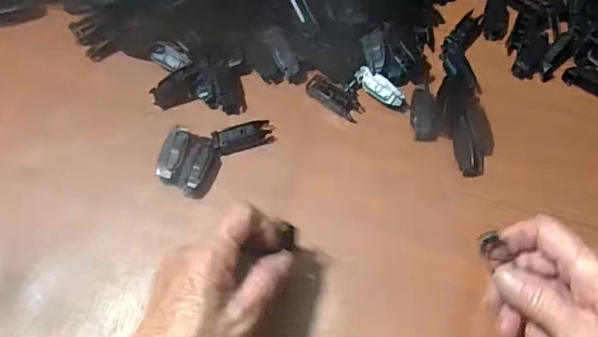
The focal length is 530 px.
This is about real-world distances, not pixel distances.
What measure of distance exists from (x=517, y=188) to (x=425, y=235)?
0.285 feet

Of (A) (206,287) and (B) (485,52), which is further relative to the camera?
(B) (485,52)

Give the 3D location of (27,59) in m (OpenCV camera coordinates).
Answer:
(-0.246, -0.099, 0.516)

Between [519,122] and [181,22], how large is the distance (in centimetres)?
30.7

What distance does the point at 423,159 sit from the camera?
17.27 inches

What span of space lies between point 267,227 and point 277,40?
19.5 centimetres

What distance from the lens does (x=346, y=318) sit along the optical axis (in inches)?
15.05

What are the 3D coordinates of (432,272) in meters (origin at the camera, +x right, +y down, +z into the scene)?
(0.102, 0.079, 0.392)

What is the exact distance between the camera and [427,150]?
44.2 cm

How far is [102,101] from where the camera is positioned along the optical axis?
1.626 ft

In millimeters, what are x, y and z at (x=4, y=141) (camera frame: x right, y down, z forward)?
(-250, -23, 484)

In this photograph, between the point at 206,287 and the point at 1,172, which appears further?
the point at 1,172

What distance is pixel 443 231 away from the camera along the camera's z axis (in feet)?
1.333

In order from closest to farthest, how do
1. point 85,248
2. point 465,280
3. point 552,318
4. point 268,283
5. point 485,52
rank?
1. point 552,318
2. point 268,283
3. point 465,280
4. point 85,248
5. point 485,52

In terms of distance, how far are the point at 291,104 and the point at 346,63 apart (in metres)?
0.060

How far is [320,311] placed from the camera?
0.387m

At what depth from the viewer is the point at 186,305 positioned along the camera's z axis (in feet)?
0.987

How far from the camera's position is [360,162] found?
440mm

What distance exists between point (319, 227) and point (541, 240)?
0.177 meters

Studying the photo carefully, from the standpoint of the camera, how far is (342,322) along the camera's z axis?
381 millimetres

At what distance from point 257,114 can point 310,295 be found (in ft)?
0.538

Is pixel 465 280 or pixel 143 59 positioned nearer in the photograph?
pixel 465 280

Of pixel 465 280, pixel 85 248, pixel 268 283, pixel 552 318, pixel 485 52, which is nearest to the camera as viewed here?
pixel 552 318
